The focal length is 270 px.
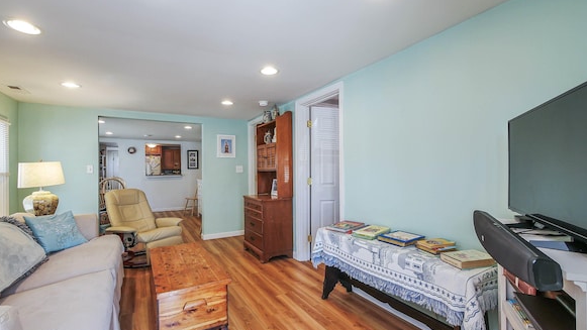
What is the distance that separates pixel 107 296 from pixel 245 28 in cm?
188

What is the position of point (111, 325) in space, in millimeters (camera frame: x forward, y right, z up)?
(1565, -1118, -986)

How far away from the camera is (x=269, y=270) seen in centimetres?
315

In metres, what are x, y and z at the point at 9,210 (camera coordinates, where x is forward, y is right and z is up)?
(3.13, -3.50, -0.56)

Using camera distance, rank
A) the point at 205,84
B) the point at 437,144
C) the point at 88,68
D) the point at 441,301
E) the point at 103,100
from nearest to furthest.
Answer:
1. the point at 441,301
2. the point at 437,144
3. the point at 88,68
4. the point at 205,84
5. the point at 103,100

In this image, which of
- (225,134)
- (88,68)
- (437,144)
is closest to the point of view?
(437,144)

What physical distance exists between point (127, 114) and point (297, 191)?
2.89m

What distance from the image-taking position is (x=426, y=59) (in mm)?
1988

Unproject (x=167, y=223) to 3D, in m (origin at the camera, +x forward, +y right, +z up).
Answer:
(3.64, -1.78, -0.82)

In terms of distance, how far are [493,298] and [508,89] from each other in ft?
3.78

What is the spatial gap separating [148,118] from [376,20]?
3.78 meters

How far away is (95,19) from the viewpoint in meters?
1.58

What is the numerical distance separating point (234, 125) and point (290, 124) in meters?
1.72

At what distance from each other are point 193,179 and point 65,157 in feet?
15.1

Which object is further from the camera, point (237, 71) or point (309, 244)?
point (309, 244)

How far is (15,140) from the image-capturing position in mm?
3347

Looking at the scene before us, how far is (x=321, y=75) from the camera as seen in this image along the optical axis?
2669 millimetres

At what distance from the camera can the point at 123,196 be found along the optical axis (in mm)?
3614

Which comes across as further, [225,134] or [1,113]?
[225,134]

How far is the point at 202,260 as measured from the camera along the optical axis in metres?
2.18

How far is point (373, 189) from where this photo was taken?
95.0 inches

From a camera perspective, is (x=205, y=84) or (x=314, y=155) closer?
(x=205, y=84)

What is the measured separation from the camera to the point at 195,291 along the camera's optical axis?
1.71 m
